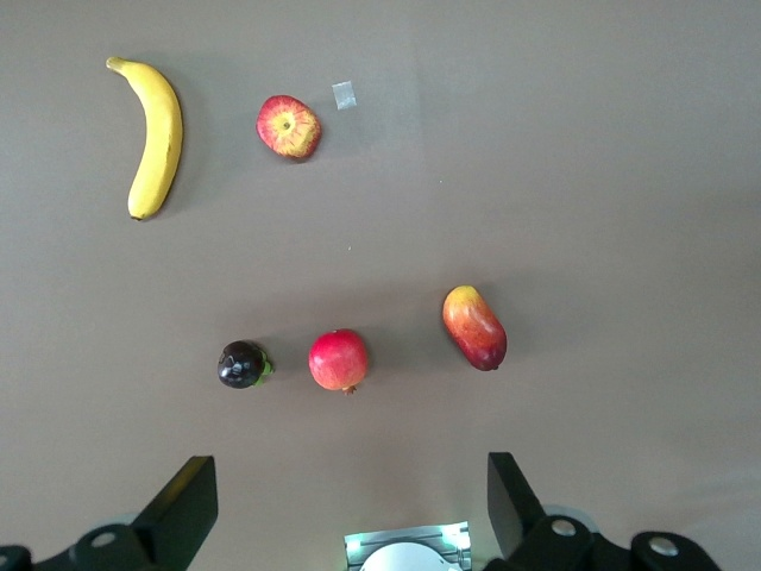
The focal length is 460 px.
How much jaw opening does the red-yellow fruit seen at [471, 321] require, in metres? Answer: 0.062 m
What is the Euclidean distance between the red-yellow fruit seen at [471, 321] and the banana seen at [159, 161], in metres? Answer: 0.432 m
Let me know the length of the red-yellow fruit seen at [471, 321]. I need it in metres. Answer: 0.112 m
i need the depth for the banana seen at [159, 161]
I need it in metres. Answer: 0.553 m
